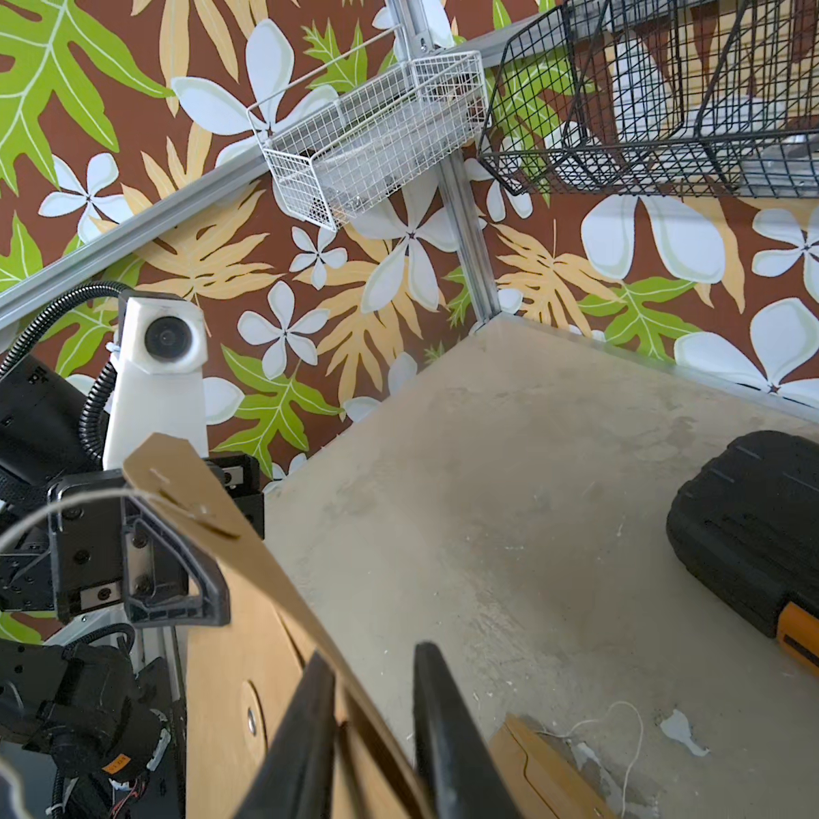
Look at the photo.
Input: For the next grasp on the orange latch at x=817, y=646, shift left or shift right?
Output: right
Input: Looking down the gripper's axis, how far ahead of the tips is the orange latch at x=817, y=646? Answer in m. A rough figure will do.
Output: 0.16 metres
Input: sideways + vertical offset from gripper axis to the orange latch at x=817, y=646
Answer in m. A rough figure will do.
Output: 0.31 metres to the right; 0.19 metres down
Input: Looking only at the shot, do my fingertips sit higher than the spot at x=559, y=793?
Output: yes
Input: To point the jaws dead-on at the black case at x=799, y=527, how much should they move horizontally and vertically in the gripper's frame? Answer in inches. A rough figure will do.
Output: 13 inches to the right; 6 inches down
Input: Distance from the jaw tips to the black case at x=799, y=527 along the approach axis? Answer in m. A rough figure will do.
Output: 0.22 metres
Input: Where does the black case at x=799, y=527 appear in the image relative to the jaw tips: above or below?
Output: above
